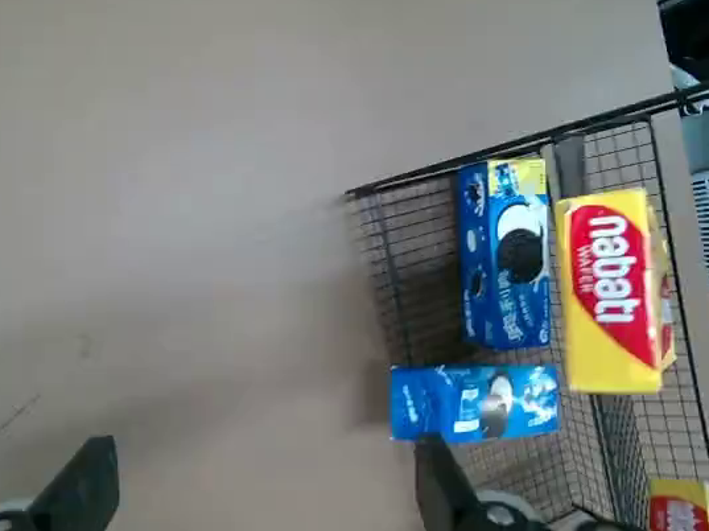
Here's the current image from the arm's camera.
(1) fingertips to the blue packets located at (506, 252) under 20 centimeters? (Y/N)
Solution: N
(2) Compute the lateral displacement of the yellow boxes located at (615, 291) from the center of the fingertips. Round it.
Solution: Right: 6 inches
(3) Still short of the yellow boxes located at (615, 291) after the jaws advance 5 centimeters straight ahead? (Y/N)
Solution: Y
